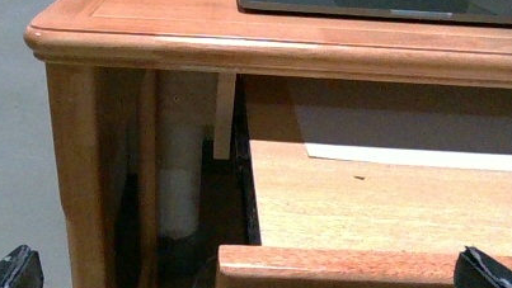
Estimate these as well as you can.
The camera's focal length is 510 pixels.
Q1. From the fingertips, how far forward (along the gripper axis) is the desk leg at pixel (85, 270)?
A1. Roughly 29.4 cm

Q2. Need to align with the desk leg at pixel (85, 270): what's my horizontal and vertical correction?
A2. Left: 12.4 cm; down: 26.6 cm

